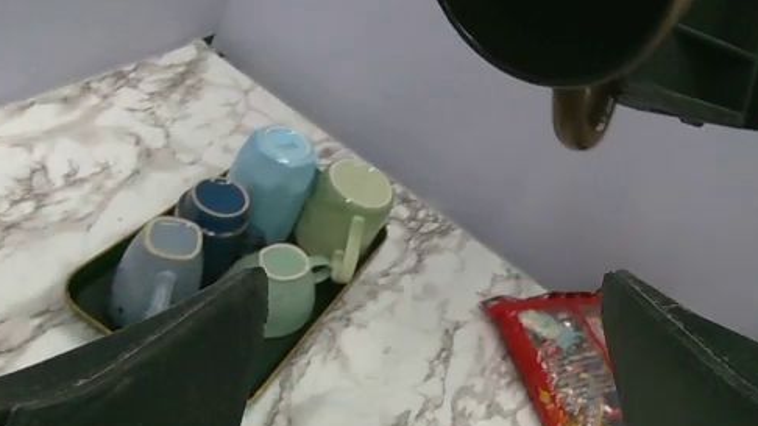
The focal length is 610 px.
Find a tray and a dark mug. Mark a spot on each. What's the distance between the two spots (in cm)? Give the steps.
Tray: pixel (88, 287), depth ≈ 51.0 cm
Dark mug: pixel (216, 205), depth ≈ 53.8 cm
Offset across the image ≈ 12.0 cm
Depth offset = 53.8 - 51.0 = 2.8 cm
Total distance = sqrt(offset across the image^2 + depth offset^2) = sqrt(12.0^2 + 2.8^2) = 12.3 cm
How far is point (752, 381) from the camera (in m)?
0.08
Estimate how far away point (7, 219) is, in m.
0.52
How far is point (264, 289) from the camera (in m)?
0.15
